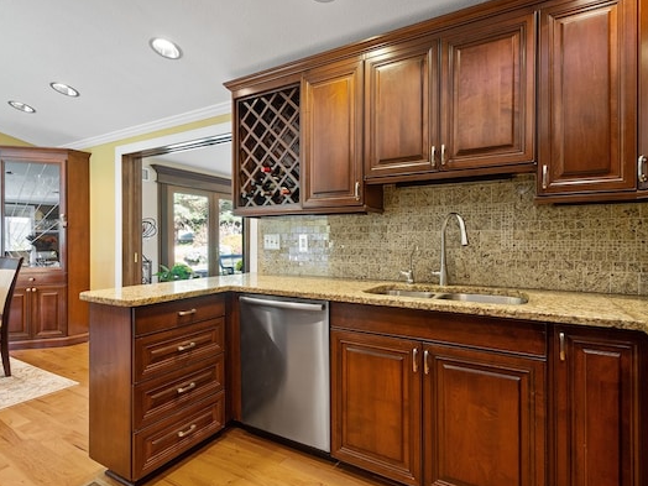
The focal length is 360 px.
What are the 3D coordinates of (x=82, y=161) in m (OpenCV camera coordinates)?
(-2.81, -0.95, 4.18)

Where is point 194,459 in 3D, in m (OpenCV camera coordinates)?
(-0.70, 1.17, 1.96)

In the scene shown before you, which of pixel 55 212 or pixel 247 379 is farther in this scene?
pixel 55 212

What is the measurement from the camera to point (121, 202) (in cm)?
392

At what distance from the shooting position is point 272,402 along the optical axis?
6.69 feet

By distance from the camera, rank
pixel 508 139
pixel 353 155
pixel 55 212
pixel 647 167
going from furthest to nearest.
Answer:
pixel 55 212
pixel 353 155
pixel 508 139
pixel 647 167

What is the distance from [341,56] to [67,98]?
284 centimetres

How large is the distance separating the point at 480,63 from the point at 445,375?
1479 mm

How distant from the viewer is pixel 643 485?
119 cm

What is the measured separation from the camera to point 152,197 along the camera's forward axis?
16.5 feet

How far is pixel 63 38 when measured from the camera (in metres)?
2.56

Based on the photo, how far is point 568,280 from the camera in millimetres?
1842

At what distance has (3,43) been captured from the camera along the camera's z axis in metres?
2.71

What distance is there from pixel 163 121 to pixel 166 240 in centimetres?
214

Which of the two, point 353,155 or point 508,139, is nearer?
point 508,139

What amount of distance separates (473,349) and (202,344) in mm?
1408

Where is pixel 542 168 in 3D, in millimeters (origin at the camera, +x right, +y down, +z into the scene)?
(1000, -340, 1613)

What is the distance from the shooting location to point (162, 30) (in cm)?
234

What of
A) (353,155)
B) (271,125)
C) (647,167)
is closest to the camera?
(647,167)

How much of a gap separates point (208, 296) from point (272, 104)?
1.39 metres

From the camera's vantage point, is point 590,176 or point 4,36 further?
point 4,36

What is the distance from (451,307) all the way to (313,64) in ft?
5.52

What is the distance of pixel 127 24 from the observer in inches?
92.0
